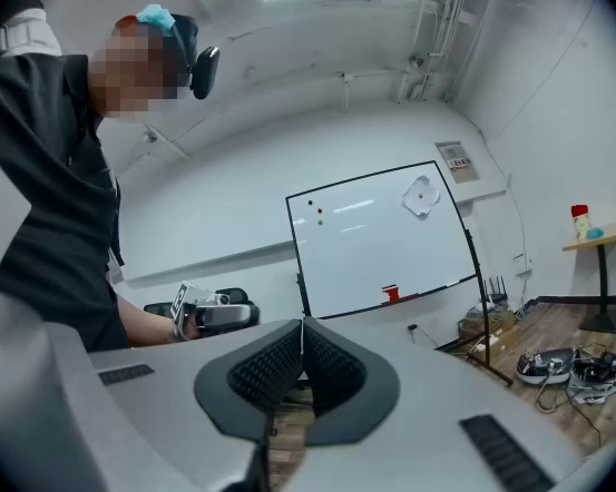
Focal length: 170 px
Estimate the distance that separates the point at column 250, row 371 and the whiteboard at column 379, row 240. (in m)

I get 1.123 m.

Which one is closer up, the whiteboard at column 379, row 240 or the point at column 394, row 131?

It's the whiteboard at column 379, row 240.

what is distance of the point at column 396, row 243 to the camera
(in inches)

Looks like 41.0 in.

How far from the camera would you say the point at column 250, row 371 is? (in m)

Estimated at 0.063 m.

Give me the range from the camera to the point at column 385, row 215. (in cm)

Roughly 107.8 cm from the viewpoint.

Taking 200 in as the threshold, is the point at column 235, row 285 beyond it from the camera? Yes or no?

no

